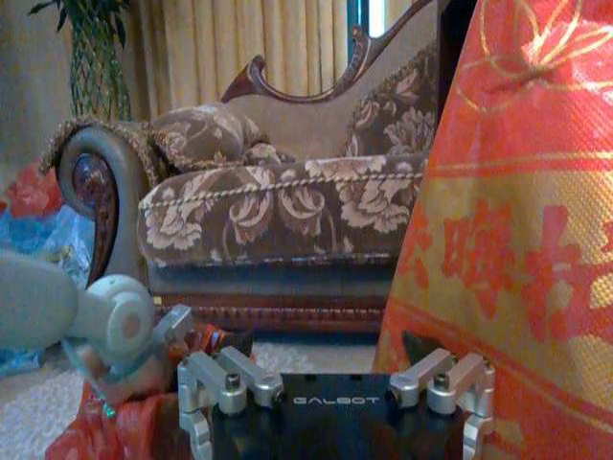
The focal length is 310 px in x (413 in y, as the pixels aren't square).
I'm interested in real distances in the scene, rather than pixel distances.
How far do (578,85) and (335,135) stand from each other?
161.0 cm

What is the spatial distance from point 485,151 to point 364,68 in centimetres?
174.5

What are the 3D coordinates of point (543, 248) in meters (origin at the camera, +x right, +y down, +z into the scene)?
(0.097, 0.004, 0.128)

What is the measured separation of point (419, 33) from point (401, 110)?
1.609 feet

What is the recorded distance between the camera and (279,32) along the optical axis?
230.0cm

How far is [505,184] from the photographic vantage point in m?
0.146

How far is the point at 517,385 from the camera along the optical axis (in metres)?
0.141

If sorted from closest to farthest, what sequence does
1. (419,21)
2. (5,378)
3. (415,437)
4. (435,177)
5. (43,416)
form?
(415,437) → (435,177) → (43,416) → (5,378) → (419,21)

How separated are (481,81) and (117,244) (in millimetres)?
1178

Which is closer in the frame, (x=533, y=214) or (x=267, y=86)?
(x=533, y=214)

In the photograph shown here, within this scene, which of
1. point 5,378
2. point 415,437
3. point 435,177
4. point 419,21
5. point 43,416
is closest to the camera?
point 415,437

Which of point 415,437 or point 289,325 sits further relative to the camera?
point 289,325

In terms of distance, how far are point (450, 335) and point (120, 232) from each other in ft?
3.752

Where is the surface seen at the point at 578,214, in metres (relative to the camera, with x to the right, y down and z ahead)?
(0.103, -0.007, 0.119)

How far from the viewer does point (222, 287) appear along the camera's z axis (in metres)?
1.038

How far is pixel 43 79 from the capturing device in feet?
6.853

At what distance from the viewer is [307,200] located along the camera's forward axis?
2.882 ft

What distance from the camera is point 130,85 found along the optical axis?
8.670 ft

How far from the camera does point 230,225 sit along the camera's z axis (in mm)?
917

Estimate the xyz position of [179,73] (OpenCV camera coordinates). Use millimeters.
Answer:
(-1077, -1013, 2561)

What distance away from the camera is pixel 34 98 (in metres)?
2.070

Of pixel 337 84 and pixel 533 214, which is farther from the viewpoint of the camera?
pixel 337 84
